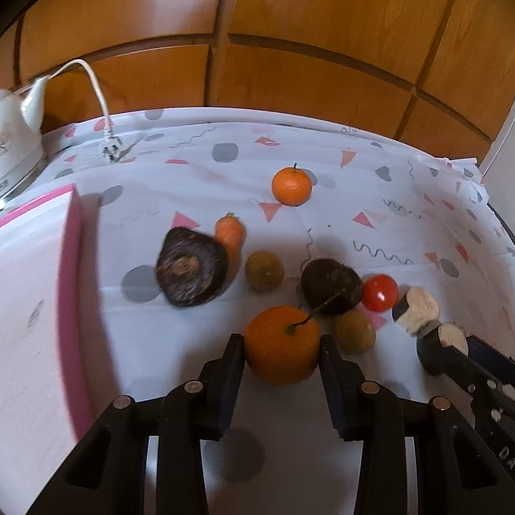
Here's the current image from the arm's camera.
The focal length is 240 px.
1. Please work out how wide the orange fruit at (279, 355) is.
About 3.4 cm.
